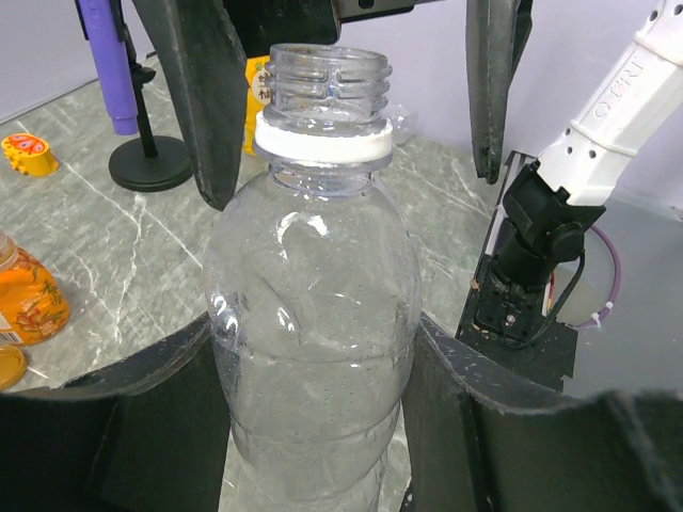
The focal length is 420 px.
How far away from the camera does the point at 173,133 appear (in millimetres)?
649

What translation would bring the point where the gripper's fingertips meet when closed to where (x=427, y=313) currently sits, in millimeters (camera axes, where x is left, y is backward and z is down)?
(-105, -325, 44)

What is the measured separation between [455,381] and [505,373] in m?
0.01

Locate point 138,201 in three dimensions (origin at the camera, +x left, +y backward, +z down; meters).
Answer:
(0.263, -0.542, -0.075)

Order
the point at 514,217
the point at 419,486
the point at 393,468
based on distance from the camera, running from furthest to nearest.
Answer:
the point at 514,217 → the point at 393,468 → the point at 419,486

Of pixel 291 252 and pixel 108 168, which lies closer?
pixel 291 252

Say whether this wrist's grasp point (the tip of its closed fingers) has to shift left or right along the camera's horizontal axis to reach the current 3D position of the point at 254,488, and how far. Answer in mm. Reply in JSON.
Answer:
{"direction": "left", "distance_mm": 19}

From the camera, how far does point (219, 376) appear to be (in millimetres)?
110

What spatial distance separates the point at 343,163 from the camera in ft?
0.28

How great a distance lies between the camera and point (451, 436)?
3.02 inches

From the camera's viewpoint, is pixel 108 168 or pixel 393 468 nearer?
pixel 393 468

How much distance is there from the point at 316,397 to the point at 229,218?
0.153 feet

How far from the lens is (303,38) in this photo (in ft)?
0.54

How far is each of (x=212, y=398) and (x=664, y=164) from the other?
0.77m

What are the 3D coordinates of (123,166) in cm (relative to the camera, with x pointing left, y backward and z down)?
(29.2, -55.9, -12.4)

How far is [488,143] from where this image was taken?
0.11 metres

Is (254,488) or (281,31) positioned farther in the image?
(281,31)

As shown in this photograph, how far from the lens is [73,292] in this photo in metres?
0.44

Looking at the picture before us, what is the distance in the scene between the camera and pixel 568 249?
423mm

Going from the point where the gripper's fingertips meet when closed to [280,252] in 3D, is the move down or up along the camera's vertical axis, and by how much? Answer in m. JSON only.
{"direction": "up", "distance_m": 0.019}

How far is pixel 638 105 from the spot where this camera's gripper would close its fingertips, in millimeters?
335

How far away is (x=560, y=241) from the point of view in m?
0.41

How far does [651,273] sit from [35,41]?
3.150 feet

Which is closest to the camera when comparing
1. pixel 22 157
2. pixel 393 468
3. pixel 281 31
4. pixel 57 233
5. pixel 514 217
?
pixel 281 31

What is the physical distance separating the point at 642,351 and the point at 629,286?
0.10m

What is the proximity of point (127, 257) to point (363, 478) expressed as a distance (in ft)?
1.46

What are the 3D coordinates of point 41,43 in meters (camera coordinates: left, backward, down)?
(0.469, -0.649, -0.338)
